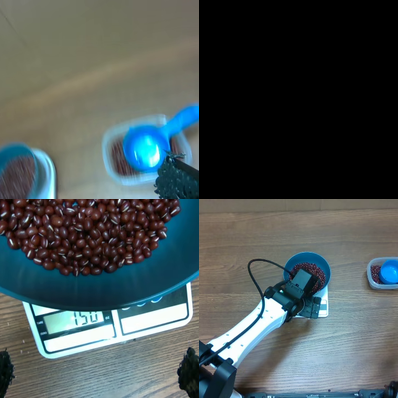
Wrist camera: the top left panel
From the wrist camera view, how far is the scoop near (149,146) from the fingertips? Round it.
0.34 m
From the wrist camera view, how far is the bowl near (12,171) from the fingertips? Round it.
0.44 m
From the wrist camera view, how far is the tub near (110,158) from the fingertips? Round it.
0.32 m
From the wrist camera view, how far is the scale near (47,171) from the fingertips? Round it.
0.39 m
